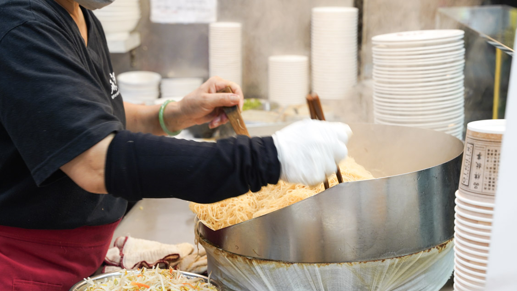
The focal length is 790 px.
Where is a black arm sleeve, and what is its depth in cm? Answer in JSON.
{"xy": [189, 167], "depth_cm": 144.8}
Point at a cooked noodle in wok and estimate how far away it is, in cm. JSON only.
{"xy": [269, 199], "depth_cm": 182.1}
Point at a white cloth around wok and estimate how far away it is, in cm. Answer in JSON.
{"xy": [332, 278], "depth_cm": 158.0}
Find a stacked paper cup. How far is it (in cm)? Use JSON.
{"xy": [476, 213], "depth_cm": 135.0}
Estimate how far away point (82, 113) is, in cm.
144.0
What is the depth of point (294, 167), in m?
1.436
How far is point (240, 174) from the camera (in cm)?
144.6
